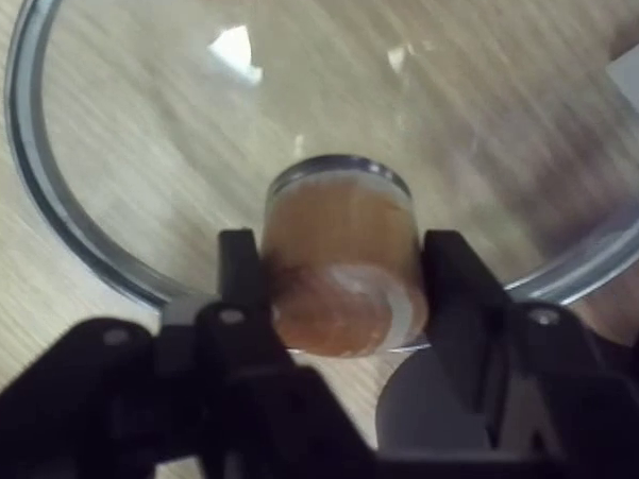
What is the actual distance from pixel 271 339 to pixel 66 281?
20.4 centimetres

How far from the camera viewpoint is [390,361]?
0.306 metres

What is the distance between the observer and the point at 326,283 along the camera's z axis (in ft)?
0.497

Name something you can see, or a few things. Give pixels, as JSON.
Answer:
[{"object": "lid", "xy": [364, 62]}]

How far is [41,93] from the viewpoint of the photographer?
176mm

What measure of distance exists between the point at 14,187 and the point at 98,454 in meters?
0.198

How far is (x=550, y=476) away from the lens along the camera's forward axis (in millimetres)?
99

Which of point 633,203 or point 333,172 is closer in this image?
point 333,172

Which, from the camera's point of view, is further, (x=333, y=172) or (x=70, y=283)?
(x=70, y=283)

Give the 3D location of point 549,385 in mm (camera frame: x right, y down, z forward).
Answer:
(29, 19, 108)

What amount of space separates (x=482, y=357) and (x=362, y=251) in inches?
1.13

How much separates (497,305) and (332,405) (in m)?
0.051

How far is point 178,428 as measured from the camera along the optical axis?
0.120 meters

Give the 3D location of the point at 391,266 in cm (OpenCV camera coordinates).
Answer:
(1.3, 0.5, 15.4)

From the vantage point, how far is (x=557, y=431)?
99 mm

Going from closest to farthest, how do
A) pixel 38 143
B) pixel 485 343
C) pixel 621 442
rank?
pixel 621 442
pixel 485 343
pixel 38 143

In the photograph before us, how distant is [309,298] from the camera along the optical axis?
0.154 meters

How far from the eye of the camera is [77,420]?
0.097 metres
